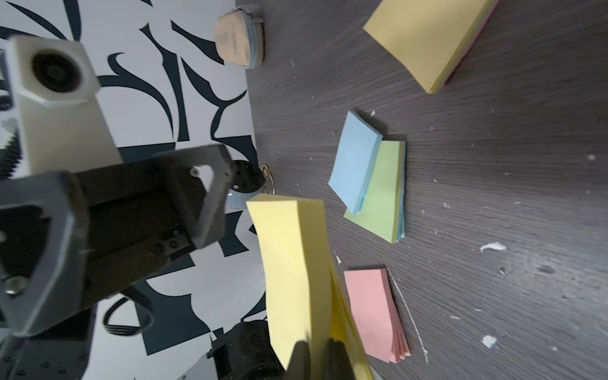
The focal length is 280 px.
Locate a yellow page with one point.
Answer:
(293, 271)

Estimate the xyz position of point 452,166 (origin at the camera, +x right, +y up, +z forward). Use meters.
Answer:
(0.096, 0.014, 0.175)

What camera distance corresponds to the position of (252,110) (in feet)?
1.96

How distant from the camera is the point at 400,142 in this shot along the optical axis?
20.7 cm

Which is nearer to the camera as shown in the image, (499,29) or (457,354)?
(499,29)

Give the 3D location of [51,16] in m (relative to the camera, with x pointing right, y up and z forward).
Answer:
(-0.430, 0.278, 0.519)

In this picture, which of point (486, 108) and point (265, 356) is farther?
point (265, 356)

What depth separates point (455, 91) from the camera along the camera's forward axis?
0.17 meters

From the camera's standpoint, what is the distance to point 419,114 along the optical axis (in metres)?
0.19

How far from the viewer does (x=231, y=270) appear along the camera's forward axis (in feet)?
2.30

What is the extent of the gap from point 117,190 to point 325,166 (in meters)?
0.21

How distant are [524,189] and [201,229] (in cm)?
18.7

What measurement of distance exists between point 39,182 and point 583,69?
21.5cm

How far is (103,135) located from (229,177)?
98mm

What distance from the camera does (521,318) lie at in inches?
5.88

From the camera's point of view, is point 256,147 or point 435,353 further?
point 256,147

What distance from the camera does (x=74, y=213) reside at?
10.2 cm

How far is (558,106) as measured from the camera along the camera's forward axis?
12.0 centimetres
